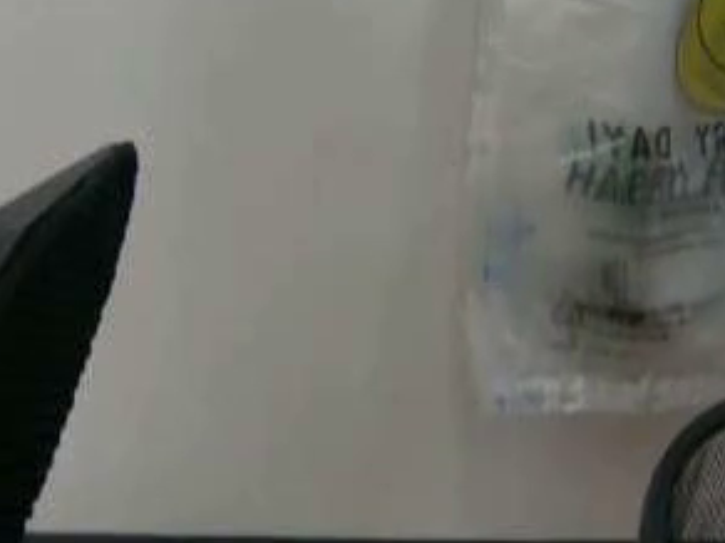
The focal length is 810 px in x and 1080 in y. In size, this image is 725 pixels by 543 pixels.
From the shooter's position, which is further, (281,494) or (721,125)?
(281,494)

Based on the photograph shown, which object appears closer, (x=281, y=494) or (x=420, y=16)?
(x=420, y=16)

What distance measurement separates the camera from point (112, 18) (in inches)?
18.46

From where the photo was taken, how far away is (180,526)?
0.62m

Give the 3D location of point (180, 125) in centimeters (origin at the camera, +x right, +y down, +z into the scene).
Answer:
(-11.2, -6.8, 49.4)

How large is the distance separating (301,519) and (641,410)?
0.25 metres

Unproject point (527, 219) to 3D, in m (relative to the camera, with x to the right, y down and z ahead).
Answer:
(0.097, -0.023, 0.466)

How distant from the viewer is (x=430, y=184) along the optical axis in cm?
50.8

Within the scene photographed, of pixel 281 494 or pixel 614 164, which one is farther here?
pixel 281 494

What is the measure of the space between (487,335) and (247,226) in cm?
16.1

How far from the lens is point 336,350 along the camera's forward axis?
555 mm

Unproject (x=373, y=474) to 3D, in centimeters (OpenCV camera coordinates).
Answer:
(0.9, 11.0, 59.8)

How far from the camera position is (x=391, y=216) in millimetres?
517

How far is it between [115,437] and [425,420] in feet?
0.72

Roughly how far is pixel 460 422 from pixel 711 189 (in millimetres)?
212

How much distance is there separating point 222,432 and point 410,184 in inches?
7.72

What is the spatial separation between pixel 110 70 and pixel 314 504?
10.97 inches

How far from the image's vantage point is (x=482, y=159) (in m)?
0.46

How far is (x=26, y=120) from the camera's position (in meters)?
0.49

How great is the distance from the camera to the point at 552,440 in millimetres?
586

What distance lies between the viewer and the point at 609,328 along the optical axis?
1.588 ft
